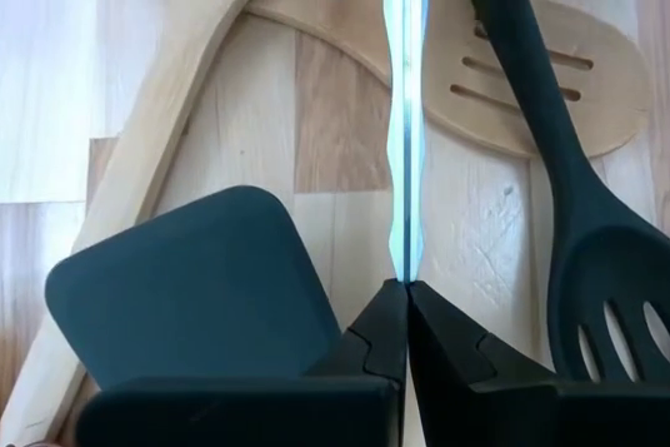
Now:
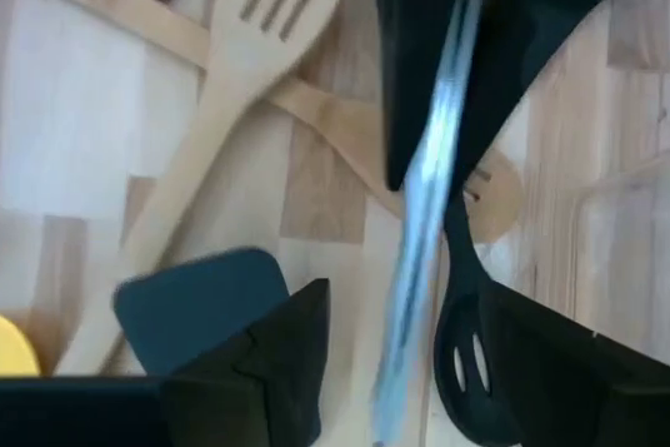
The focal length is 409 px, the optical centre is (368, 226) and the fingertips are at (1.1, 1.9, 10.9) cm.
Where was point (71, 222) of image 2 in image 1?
[22, 207]
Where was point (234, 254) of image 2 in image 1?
[221, 194]
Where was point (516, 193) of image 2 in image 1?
[637, 78]
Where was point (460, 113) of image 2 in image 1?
out of view
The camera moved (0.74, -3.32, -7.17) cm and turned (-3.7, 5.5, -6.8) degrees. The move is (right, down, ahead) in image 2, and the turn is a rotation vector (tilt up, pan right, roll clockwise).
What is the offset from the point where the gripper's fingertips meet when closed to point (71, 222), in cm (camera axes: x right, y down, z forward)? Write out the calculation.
In image 1: (22, 207)
Lens distortion: small
With the camera's turn undone = (22, 207) rotated by (3.7, -5.5, 6.8) degrees = (-48, 130)
Shift in x = -48 − 71 = -119 px
Pixels from centre = -48 − 368 = -416 px
Depth = (focal length × move right − pixels from centre × move ahead) / shift = (409 × 0.74 − (-416) × (-7.17)) / (-119) = (302.66 − 2982.72) / (-119) = -2680.06 / (-119) = 22.5 cm
Right of the camera ≈ -16.5 cm
Down from the camera ≈ -0.3 cm
Offset = (right, down, depth) − fingertips = (-16.5, -0.3, 22.5) − (1.1, 1.9, 10.9) = (-17.6, -2.2, 11.6) cm
Would the fingertips close on that exact spot? no
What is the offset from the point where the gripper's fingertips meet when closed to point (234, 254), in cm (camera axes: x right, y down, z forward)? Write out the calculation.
In image 1: (221, 194)
Lens distortion: small
With the camera's turn undone = (221, 194) rotated by (3.7, -5.5, 6.8) degrees = (180, 145)
Shift in y = 145 − 254 = -109 px
Pixels from centre = 145 − 226 = -81 px
Depth = (focal length × move down − pixels from centre × move ahead) / shift = (409 × (-3.32) − (-81) × (-7.17)) / (-109) = (-1357.88 − 580.77) / (-109) = -1938.65 / (-109) = 17.8 cm
Right of the camera = (x − centre x) × depth / focal length = (234 − 368) × 17.8 / 409 = -5.8 cm
Down from the camera = (y − centre y) × depth / focal length = (254 − 226) × 17.8 / 409 = 1.2 cm
Offset = (right, down, depth) − fingertips = (-5.8, 1.2, 17.8) − (1.1, 1.9, 10.9) = (-6.9, -0.7, 6.9) cm
Would the fingertips close on that exact spot? no
